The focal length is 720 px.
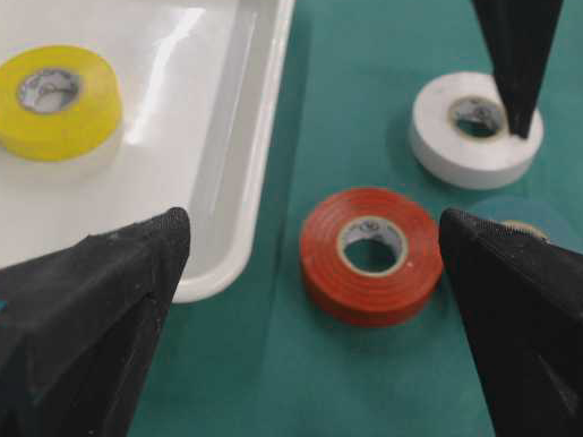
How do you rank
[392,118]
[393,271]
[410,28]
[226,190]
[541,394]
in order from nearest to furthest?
[541,394] → [393,271] → [226,190] → [392,118] → [410,28]

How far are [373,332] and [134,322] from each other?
235mm

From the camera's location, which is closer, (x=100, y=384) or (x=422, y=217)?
(x=100, y=384)

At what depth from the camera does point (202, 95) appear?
0.442m

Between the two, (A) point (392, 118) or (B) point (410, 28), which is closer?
(A) point (392, 118)

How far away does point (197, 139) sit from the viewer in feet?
1.388

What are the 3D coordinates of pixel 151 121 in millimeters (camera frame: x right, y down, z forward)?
(-84, -58, 429)

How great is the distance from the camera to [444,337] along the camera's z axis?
36.1cm

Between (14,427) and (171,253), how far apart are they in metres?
0.065

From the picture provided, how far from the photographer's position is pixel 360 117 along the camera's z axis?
0.440 metres

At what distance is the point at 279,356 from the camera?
1.155 ft

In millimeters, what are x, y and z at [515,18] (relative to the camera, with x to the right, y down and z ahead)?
(69, -61, 218)

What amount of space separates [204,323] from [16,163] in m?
0.147

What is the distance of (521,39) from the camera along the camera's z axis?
223 mm

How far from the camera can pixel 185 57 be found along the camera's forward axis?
460mm

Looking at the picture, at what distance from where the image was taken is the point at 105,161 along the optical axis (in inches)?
16.18

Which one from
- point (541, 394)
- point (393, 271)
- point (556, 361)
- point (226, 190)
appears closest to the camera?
point (556, 361)

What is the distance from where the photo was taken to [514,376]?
5.07 inches

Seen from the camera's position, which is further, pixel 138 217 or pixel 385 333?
pixel 138 217

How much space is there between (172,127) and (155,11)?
0.103 metres

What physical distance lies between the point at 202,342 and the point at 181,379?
21mm

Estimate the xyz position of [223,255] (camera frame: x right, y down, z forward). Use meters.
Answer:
(-0.032, 0.017, 0.340)

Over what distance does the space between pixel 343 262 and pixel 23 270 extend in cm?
25.5
